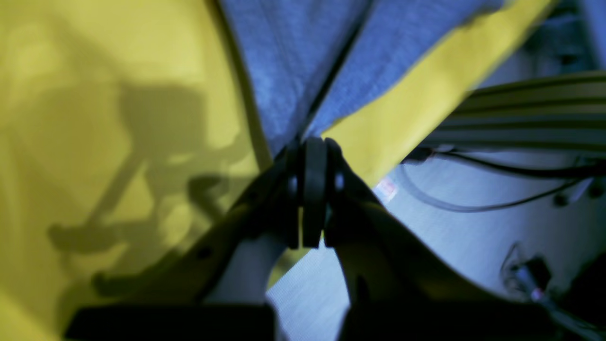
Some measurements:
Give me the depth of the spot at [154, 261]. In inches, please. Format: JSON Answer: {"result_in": 5.9}
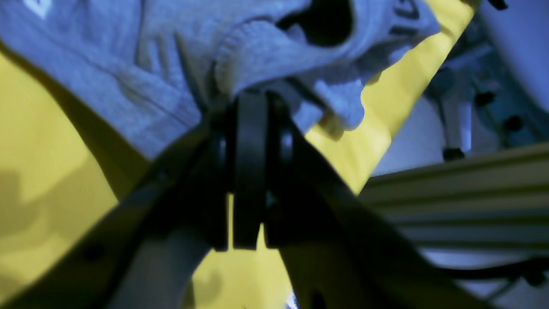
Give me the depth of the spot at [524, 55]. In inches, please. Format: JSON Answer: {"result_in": 41.1}
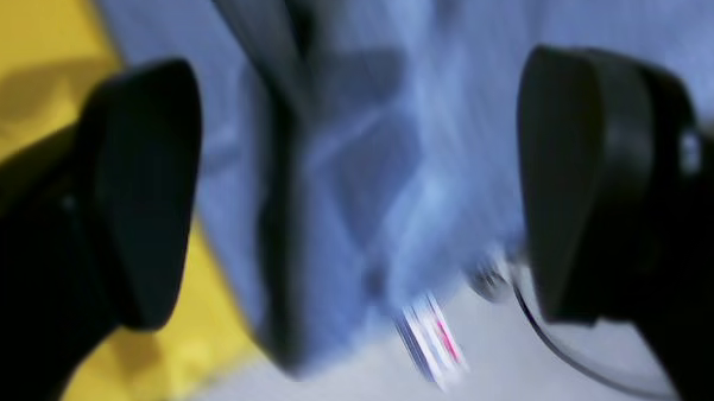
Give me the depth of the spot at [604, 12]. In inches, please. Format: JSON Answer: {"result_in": 8.9}
